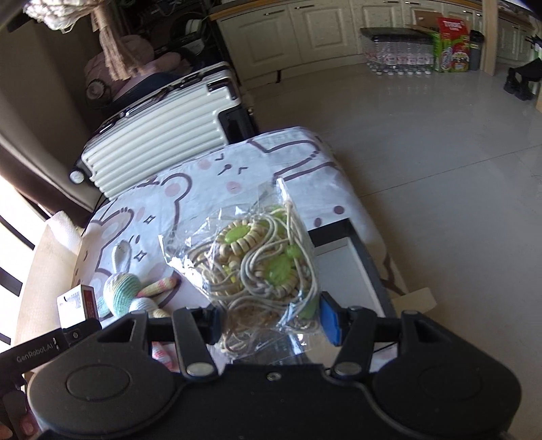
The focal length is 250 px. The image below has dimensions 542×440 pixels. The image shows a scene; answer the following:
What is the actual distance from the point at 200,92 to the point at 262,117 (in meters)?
0.525

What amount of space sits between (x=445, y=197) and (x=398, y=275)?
0.346 metres

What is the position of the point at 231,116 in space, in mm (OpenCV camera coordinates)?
(-107, -282, 540)

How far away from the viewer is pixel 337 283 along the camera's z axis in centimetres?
32.1

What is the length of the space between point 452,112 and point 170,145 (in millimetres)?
984

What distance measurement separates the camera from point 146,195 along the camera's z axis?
22.86 inches

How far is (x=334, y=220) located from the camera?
40.9cm

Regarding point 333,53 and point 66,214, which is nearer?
point 66,214

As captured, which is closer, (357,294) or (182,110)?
(357,294)

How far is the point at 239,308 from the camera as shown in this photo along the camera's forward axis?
11.6 centimetres

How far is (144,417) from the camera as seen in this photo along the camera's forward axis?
0.120 ft

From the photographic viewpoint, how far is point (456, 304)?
408 mm

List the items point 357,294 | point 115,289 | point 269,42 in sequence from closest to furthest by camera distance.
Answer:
point 357,294, point 115,289, point 269,42

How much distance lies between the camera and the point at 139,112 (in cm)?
49.5

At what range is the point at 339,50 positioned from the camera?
3.663 ft

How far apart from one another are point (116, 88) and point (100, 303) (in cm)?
64.8

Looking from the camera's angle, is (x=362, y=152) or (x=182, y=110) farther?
(x=362, y=152)

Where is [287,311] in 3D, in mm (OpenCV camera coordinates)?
(5, 36, 118)

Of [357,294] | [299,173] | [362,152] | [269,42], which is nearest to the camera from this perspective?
[357,294]

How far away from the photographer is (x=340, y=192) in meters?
0.444

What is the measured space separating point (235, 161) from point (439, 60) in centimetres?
135.7

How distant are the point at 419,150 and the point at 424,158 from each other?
3.9 cm

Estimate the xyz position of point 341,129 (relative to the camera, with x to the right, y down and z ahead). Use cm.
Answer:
(21.7, -36.1, 78.2)
